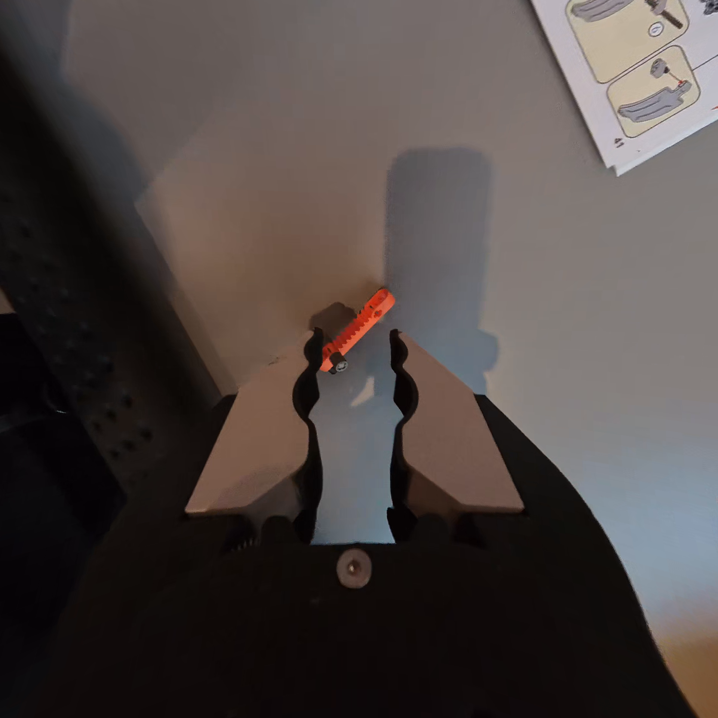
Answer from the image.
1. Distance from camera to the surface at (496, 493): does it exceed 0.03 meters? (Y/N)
Y.
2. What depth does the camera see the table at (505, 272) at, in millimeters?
149 millimeters.
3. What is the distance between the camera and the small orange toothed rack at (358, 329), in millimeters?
157 millimeters.
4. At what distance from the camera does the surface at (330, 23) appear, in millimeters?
146 millimeters.
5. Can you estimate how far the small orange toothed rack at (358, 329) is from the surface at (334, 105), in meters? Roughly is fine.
0.11 meters.
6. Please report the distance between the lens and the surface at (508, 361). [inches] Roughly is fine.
6 inches.
